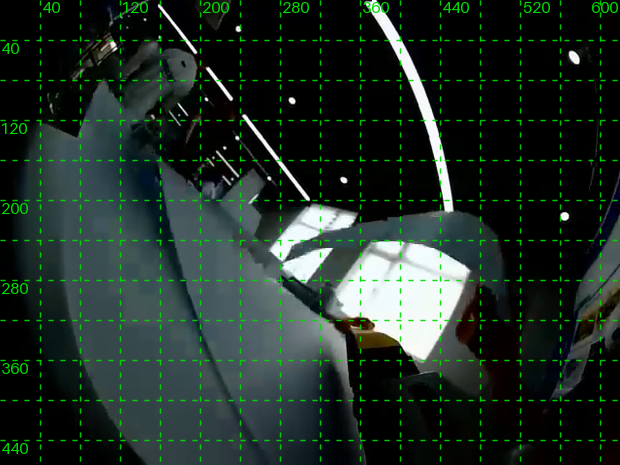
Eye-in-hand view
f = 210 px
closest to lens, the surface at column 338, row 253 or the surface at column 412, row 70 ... The surface at column 412, row 70.
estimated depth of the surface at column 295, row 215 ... 5.22 m.
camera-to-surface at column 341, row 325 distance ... 1.66 m.
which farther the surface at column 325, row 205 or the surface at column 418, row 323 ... The surface at column 325, row 205.
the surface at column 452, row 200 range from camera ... 2.08 m.
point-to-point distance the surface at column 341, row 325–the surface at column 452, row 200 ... 1.85 m.
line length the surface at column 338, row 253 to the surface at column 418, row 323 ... 1.89 m.
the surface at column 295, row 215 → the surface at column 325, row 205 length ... 0.89 m.
